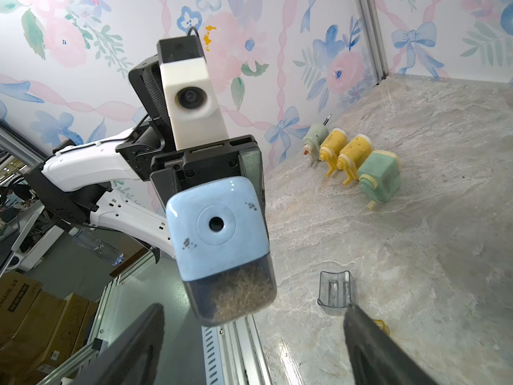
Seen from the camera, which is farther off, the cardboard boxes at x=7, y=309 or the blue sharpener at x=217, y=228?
cardboard boxes

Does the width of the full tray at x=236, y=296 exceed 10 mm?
yes

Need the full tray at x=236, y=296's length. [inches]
2.0

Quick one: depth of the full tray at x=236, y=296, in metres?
0.128

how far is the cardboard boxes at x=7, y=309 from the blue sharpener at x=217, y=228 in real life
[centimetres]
244.6

